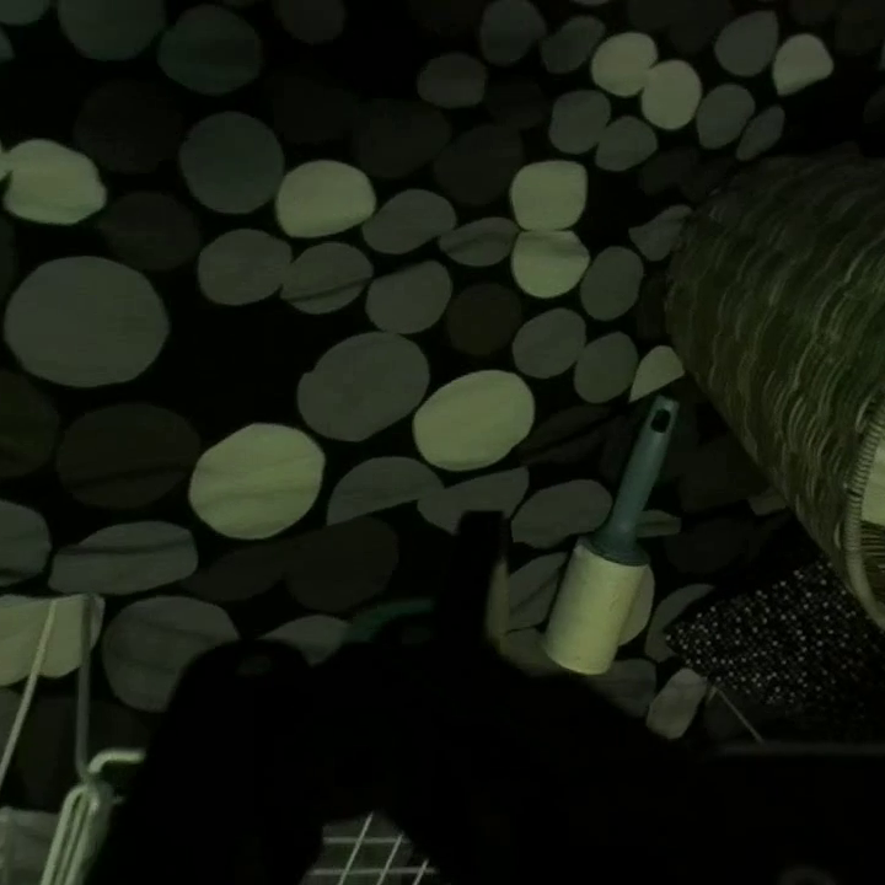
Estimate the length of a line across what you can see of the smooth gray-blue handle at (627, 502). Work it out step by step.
Actual size ~ 13.5 cm
Opposite edges: (613, 560), (654, 400)
Size in pixels = sqrt((654 - 613)**2 + (560 - 400)**2) = 165 px
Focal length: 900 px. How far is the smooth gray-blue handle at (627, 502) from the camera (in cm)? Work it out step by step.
Depth = focal length * actual size / size in pixels = 900 * 13.5 / 165 = 73.6 cm
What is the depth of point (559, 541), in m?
0.731
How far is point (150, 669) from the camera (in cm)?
65.5
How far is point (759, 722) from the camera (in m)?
0.793
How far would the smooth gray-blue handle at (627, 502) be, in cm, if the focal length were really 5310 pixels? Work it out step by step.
Depth = focal length * actual size / size in pixels = 5310 * 13.5 / 165 = 434.5 cm
